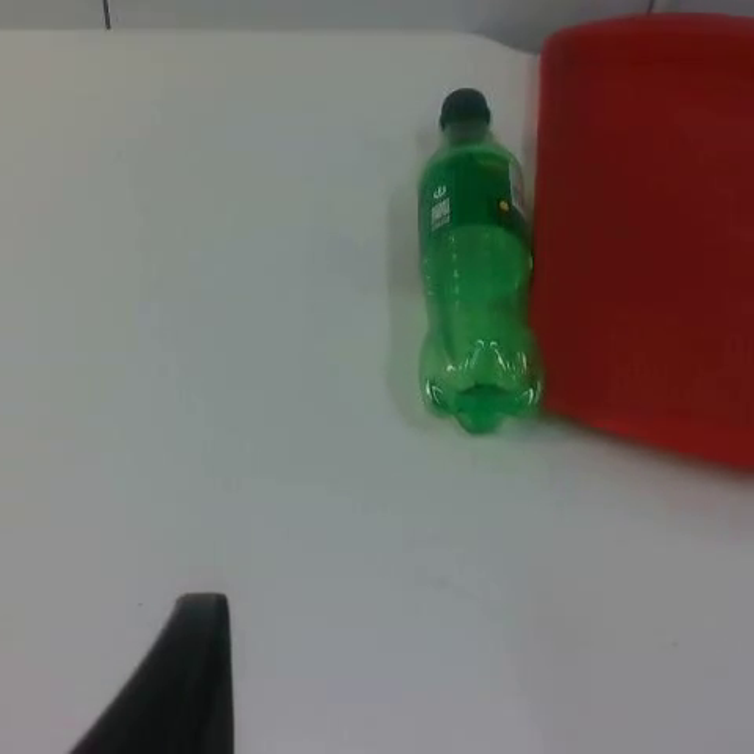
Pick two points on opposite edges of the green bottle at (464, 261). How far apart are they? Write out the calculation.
Actual size ≈ 5.8 cm
Endpoints: (422, 265), (531, 256)
Apparent size = √((531 − 422)² + (265 − 256)²) = 109 px
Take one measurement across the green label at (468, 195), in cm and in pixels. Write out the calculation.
Actual size ≈ 5.5 cm
Endpoints: (421, 194), (522, 197)
Apparent size = √((522 − 421)² + (197 − 194)²) = 101 px
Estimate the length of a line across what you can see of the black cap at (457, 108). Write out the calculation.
Actual size ≈ 2.8 cm
Endpoints: (441, 110), (487, 105)
Apparent size = √((487 − 441)² + (110 − 105)²) = 46 px
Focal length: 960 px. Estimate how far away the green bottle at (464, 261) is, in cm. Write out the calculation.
Distance from the camera = focal length × actual size ÷ apparent size = 960 × 5.8 ÷ 109 = 51.1 cm
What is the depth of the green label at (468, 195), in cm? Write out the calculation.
Distance from the camera = focal length × actual size ÷ apparent size = 960 × 5.5 ÷ 101 = 52.3 cm
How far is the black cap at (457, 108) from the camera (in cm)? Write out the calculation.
Distance from the camera = focal length × actual size ÷ apparent size = 960 × 2.8 ÷ 46 = 58.4 cm
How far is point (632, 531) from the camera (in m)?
0.466
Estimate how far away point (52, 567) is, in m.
0.450
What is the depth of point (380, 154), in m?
0.632
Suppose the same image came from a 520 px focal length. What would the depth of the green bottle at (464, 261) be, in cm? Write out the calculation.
Distance from the camera = focal length × actual size ÷ apparent size = 520 × 5.8 ÷ 109 = 27.7 cm
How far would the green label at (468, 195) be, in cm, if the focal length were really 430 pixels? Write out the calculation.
Distance from the camera = focal length × actual size ÷ apparent size = 430 × 5.5 ÷ 101 = 23.4 cm
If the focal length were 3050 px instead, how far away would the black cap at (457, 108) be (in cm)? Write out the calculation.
Distance from the camera = focal length × actual size ÷ apparent size = 3050 × 2.8 ÷ 46 = 185.7 cm
